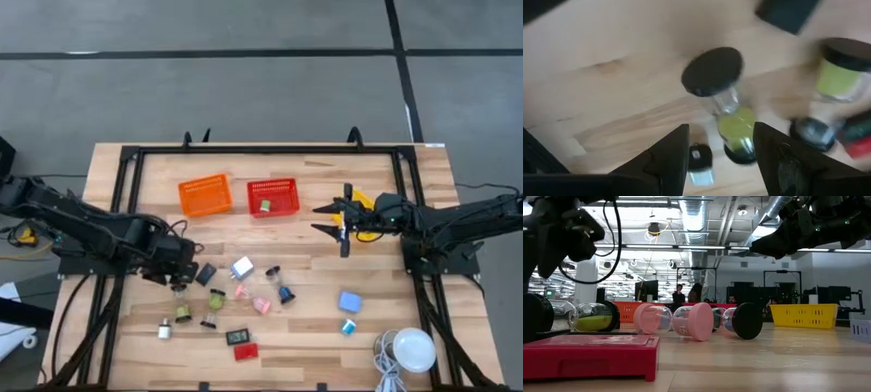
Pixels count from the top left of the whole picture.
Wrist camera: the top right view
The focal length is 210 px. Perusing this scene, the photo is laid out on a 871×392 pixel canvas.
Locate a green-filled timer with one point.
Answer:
(724,104)

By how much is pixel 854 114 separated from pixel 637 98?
24.4 centimetres

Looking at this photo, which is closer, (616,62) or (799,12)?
(799,12)

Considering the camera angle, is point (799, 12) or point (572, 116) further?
point (572, 116)

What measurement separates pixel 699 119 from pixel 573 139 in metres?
0.122

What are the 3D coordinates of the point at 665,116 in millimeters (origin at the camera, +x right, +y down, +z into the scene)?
(-30, 18, 199)

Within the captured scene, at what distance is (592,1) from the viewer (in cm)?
13.2

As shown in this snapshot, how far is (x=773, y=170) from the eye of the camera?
8.1cm

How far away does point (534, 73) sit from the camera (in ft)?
0.509

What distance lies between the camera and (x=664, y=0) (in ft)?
0.449

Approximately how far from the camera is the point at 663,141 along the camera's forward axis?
82 mm

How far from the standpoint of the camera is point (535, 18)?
13.3cm

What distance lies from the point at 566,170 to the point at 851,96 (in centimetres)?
28.6

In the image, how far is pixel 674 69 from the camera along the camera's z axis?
0.555ft

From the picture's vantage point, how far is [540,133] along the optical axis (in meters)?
0.190

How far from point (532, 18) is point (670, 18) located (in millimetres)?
87

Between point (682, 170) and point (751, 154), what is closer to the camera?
point (682, 170)

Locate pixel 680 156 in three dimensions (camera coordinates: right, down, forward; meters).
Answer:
(-0.006, 0.023, 0.081)
